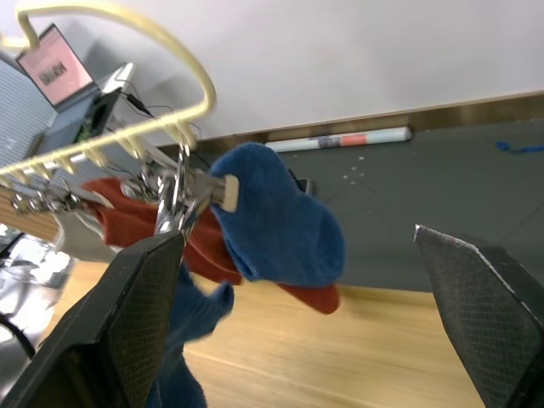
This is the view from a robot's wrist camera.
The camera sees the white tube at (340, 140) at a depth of 127 cm.
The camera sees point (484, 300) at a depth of 7 cm.
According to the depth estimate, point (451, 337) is 9 cm from the camera.
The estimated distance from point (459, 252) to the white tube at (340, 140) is 124 cm.
